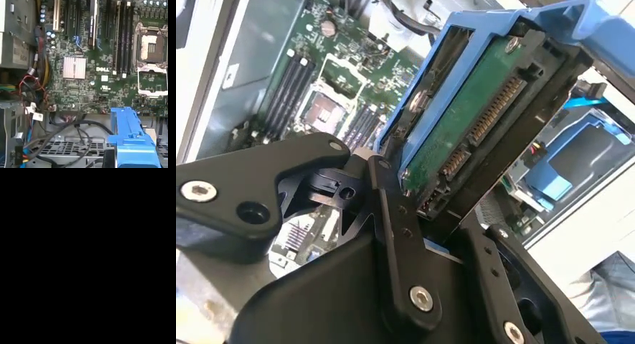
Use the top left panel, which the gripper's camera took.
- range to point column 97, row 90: 0.456 m.
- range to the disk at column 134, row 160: 0.101 m.
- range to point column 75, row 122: 0.448 m.
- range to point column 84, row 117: 0.467 m.
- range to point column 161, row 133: 0.471 m.
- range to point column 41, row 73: 0.392 m.
